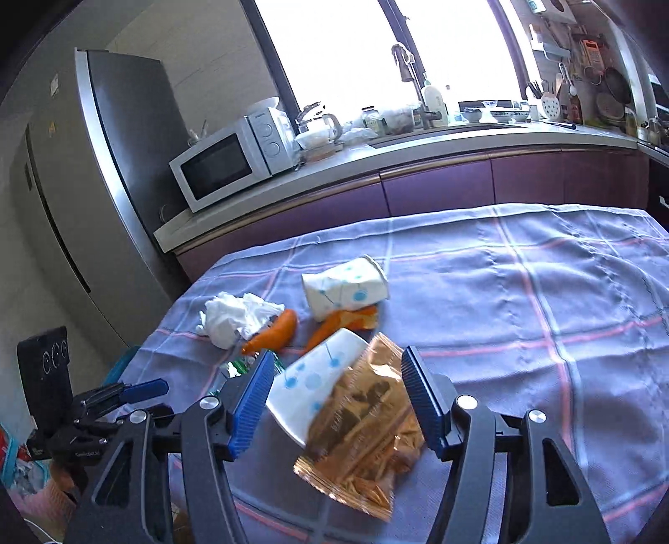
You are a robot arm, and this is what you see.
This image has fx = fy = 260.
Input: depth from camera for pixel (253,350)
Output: 0.246 metres
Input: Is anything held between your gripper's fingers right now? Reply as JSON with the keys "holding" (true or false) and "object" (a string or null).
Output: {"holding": false, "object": null}
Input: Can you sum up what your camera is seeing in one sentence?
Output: Open gripper fingers reach toward paper cups, a shiny brown wrapper, crumpled tissue and orange carrot-like items on a checked cloth, with a kitchen counter, microwave and fridge behind.
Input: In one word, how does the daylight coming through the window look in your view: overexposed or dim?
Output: Overexposed
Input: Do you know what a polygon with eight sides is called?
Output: An octagon
